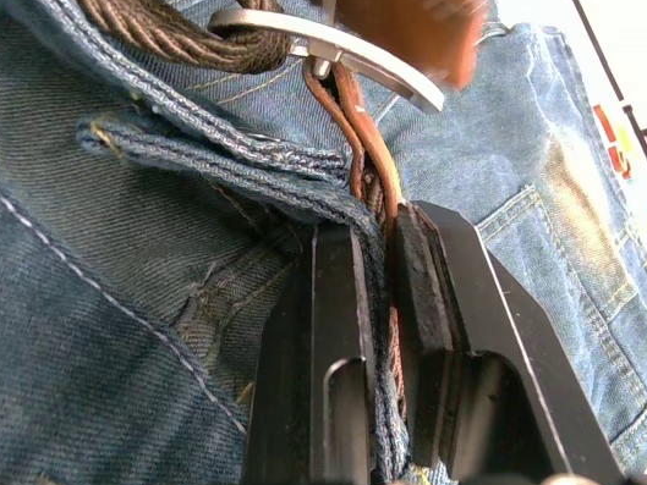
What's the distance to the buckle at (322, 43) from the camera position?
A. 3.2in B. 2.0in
A
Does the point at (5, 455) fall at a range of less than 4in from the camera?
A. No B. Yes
B
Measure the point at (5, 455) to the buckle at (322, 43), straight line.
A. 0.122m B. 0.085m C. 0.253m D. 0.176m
B
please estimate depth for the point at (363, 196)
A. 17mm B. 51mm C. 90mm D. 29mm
C
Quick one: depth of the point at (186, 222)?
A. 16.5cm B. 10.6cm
B
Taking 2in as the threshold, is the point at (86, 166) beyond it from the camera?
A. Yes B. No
A
